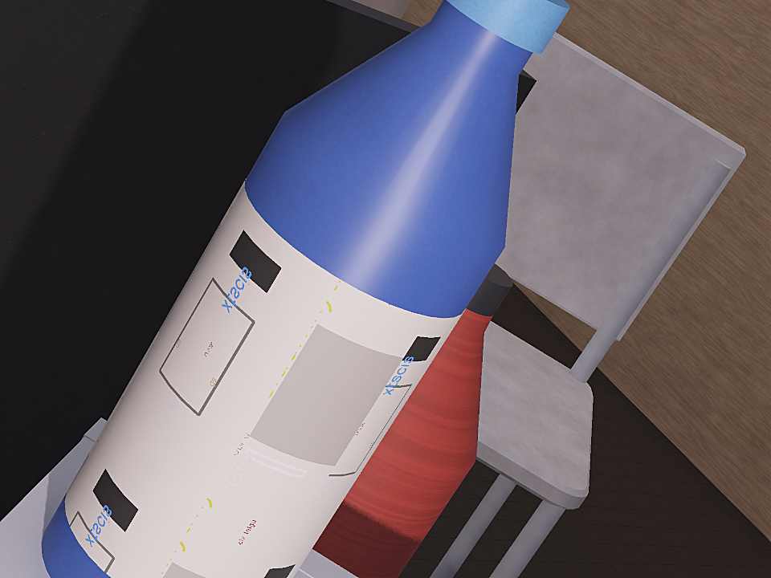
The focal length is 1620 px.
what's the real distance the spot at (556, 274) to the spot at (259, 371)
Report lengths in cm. about 185.2 cm
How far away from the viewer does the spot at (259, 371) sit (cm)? about 40.3 cm
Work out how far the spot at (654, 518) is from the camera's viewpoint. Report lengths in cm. about 331.4 cm
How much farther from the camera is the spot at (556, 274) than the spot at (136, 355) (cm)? about 133.0 cm
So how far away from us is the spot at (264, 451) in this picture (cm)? about 41.0 cm
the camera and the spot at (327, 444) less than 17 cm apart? nope
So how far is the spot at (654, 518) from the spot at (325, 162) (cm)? about 301.8 cm
